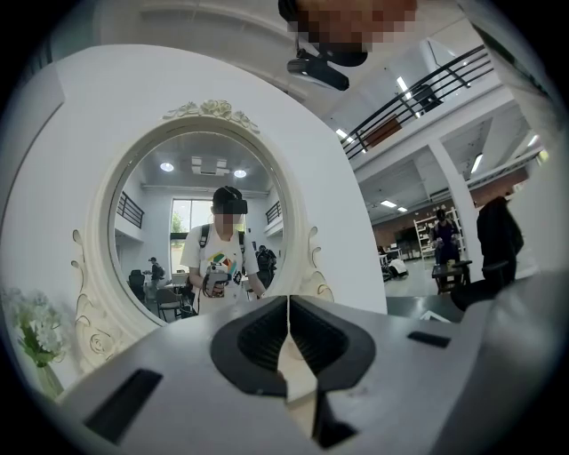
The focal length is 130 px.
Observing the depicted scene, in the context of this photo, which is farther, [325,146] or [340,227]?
[325,146]

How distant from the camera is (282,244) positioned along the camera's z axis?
357 millimetres

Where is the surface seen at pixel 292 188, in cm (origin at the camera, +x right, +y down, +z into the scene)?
(1.9, -12.0, 38.9)

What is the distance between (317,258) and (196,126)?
1.803ft

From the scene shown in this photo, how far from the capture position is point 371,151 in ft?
7.577

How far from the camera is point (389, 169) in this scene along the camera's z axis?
7.719ft

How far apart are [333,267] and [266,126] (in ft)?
1.842

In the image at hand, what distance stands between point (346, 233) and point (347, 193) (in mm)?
268

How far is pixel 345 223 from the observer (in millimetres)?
554

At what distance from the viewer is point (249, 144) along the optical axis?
1.273ft

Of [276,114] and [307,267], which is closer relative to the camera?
[307,267]

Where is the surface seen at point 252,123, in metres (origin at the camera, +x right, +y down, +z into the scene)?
(-0.116, -0.353, 0.368)

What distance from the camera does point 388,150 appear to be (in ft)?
6.788

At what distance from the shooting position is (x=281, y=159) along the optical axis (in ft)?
1.304

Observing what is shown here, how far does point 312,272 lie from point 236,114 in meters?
0.544

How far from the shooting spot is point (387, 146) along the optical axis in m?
2.016

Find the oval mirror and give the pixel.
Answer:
[205, 232]

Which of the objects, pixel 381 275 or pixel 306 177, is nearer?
pixel 306 177
